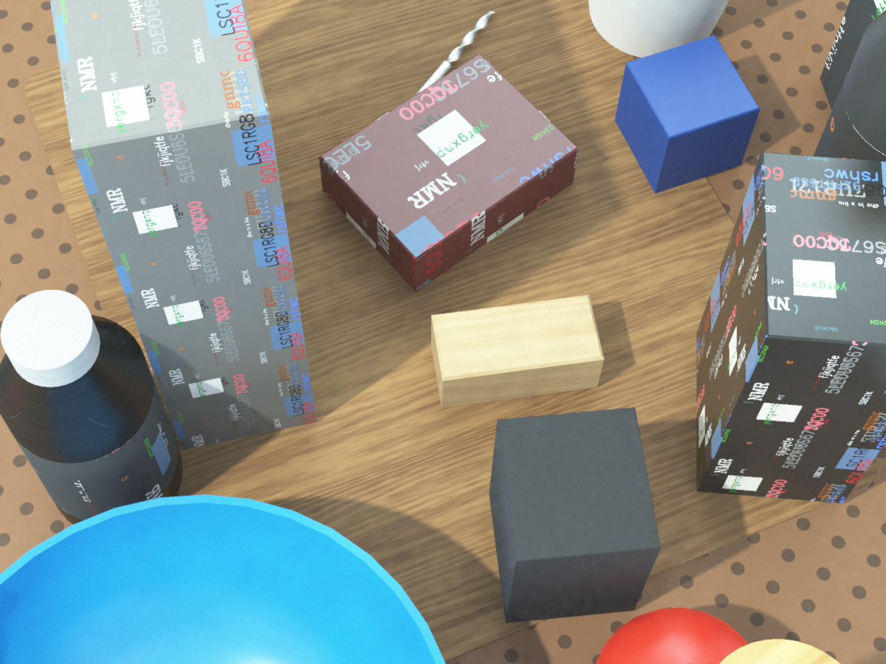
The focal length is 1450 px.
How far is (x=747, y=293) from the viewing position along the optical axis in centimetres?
51.0

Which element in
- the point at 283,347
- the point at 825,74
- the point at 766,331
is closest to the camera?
the point at 766,331

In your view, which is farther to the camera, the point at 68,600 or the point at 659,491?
the point at 659,491

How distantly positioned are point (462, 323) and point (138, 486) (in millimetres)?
145

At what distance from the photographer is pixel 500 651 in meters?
0.56

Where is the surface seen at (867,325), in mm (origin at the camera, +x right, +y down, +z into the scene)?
(138, -2, 472)

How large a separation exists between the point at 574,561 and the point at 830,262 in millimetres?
134

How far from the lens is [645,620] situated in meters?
0.52

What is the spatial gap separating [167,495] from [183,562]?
0.149ft

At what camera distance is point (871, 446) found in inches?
21.16

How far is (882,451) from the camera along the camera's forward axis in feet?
1.97

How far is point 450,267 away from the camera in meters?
0.64

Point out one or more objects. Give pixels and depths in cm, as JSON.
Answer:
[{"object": "block", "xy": [516, 351], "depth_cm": 58.7}]

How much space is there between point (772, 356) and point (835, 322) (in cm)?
2.3

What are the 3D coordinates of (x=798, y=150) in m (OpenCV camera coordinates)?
(0.165, -0.084, 0.671)

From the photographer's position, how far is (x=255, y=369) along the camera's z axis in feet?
1.80

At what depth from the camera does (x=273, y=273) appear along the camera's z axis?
490mm
